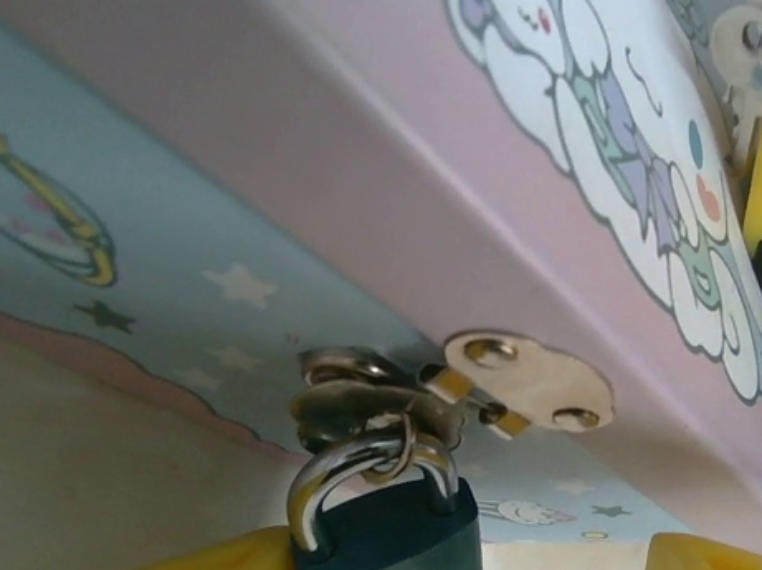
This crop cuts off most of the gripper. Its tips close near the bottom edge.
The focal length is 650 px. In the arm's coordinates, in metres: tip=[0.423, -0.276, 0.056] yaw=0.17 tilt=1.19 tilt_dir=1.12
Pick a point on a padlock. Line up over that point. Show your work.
Padlock: at (389, 562)
Where the gripper would land: (480, 561)
Error right in the picture: about -0.019 m
Error up in the picture: about -0.001 m
Picture right, in the arm's axes = (cos(yaw), sin(yaw)) = (cos(0.17), sin(0.17)) = (0.986, 0.169)
Picture up, in the arm's axes = (-sin(yaw), cos(yaw)) = (-0.169, 0.986)
Move = error right * picture right + error up * picture up = -0.019 * (0.986, 0.169) + (-0.001) * (-0.169, 0.986) = (-0.019, -0.004) m
New position = tip + move = (0.423, -0.276) + (-0.019, -0.004) = (0.404, -0.280) m
Length of the move = sqrt((-0.019)^2 + (-0.004)^2) = 0.019 m
Lined up to begin with (within 0.02 m)? 0.019 < 0.02, so yes
